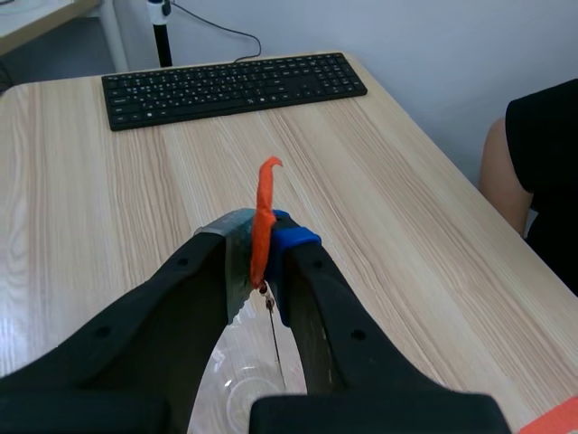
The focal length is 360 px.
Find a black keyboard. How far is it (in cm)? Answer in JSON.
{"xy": [159, 97], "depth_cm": 51.8}
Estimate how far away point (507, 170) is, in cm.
53.0
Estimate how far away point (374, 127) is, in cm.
55.3
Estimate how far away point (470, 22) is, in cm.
57.5
